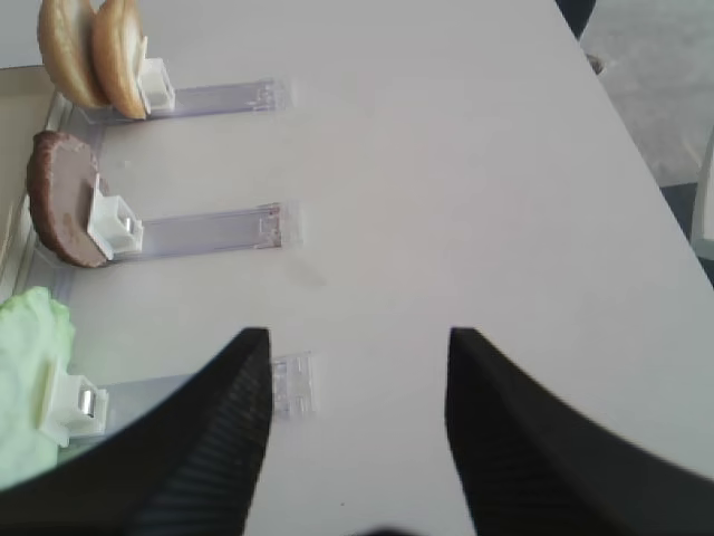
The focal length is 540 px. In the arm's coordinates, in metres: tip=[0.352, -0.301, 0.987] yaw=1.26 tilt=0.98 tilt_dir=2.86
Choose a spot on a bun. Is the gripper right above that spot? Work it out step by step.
Bun: at (65, 21)
Where the gripper would land: (375, 515)
Offset right in the picture ≈ -0.211 m
Offset up in the picture ≈ 0.303 m
Picture right, in the arm's axes = (cos(yaw), sin(yaw)) = (cos(1.26), sin(1.26)) = (0.306, 0.952)
Picture up, in the arm's axes = (-sin(yaw), cos(yaw)) = (-0.952, 0.306)
Move = offset right × picture right + offset up × picture up = -0.211 × (0.306, 0.952) + 0.303 × (-0.952, 0.306) = (-0.353, -0.108) m
Goal = tip + move = (0.352, -0.301) + (-0.353, -0.108) = (-0.001, -0.409) m
Distance to move = √((-0.353)² + (-0.108)²) = 0.369 m
Lined up (within 0.02 m)? 0.369 ≥ 0.02, so no
